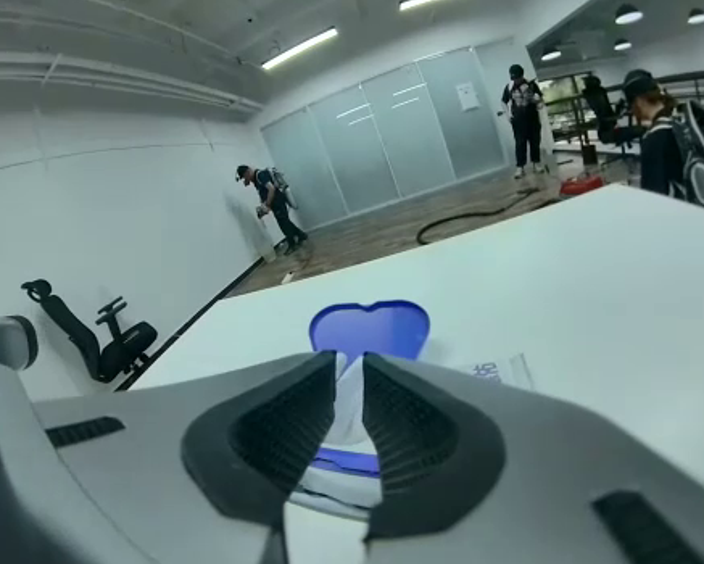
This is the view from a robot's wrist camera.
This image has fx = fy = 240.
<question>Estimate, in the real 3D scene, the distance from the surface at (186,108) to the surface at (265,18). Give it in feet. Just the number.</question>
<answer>6.0</answer>
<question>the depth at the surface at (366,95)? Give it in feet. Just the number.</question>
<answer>11.4</answer>
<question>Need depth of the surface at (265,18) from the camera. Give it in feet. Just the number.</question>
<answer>7.2</answer>
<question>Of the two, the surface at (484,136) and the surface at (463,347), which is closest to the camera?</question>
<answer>surface at (463,347)</answer>
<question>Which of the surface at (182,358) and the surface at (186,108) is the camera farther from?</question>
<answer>surface at (186,108)</answer>
